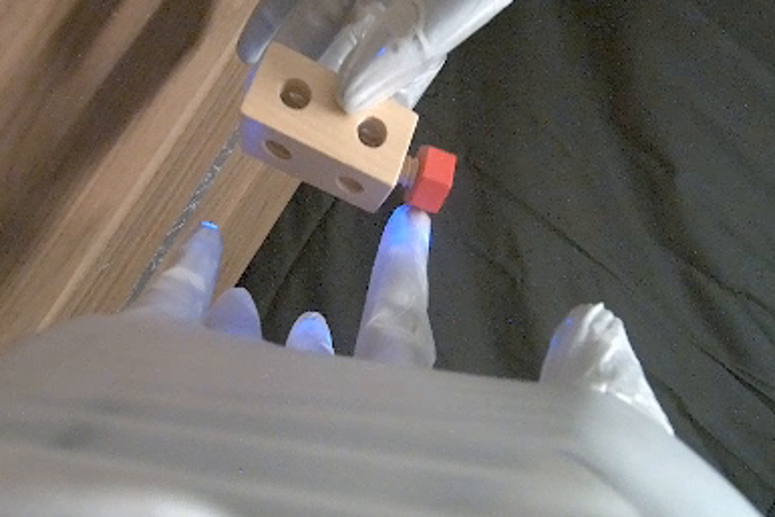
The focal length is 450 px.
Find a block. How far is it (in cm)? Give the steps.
Pixel: (325, 127)
Edges: (247, 90), (401, 169)
Span in pixels = √((401 − 247)² + (169 − 90)²) = 173 px
Physical span ≈ 6.1 cm
Distance = focal length × physical span ÷ span in pixels = 450 × 6.1 ÷ 173 = 15.9 cm
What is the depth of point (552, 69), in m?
0.66
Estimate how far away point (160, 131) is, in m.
0.28
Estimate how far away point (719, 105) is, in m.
0.66
